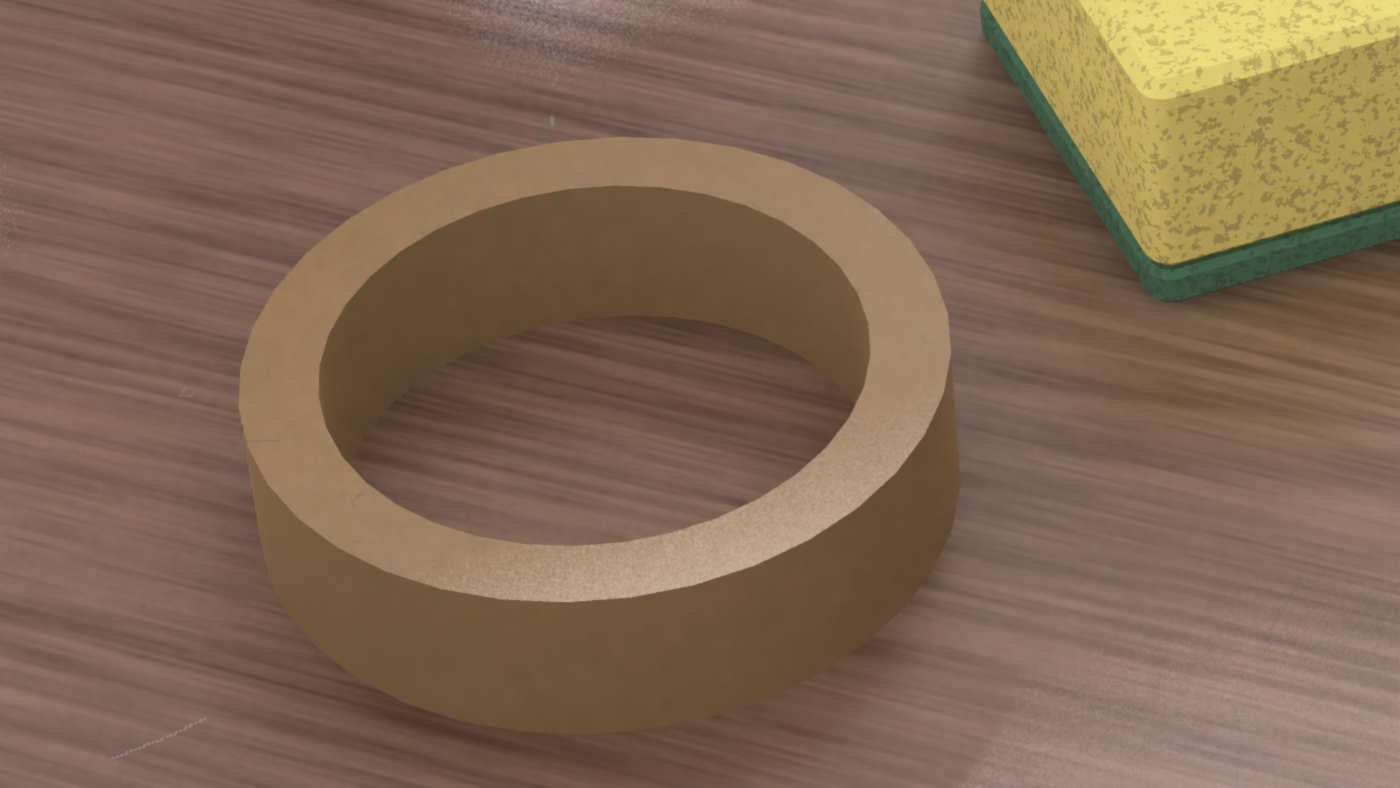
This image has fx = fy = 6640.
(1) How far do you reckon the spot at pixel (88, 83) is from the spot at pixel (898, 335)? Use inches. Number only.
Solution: 6.3
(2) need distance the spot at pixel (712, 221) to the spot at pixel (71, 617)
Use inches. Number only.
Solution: 4.2
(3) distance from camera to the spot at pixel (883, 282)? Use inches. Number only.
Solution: 36.1
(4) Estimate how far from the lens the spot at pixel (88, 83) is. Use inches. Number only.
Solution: 39.6
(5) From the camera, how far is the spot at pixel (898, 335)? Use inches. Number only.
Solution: 35.7
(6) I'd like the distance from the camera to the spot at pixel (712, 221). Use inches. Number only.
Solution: 36.9
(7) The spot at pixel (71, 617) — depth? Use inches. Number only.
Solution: 36.0
